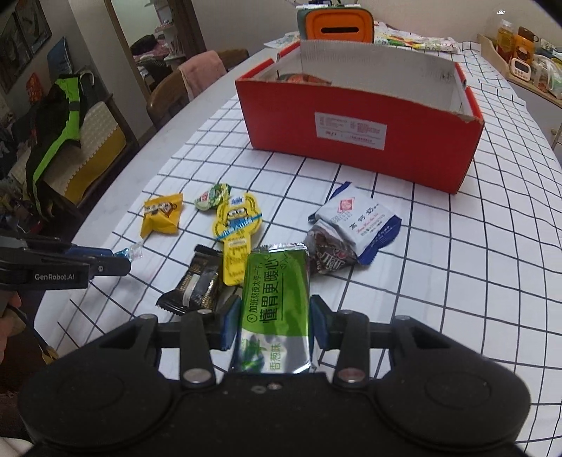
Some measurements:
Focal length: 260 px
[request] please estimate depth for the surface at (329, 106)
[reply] Depth: 0.247 meters.
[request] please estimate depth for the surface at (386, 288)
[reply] Depth: 0.217 meters.
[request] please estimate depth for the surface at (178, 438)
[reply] Depth: 0.036 meters.
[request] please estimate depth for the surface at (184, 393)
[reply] Depth: 0.050 meters.
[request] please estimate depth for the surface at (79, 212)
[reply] Depth: 1.417 meters.
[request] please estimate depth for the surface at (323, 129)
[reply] Depth: 0.279 meters.
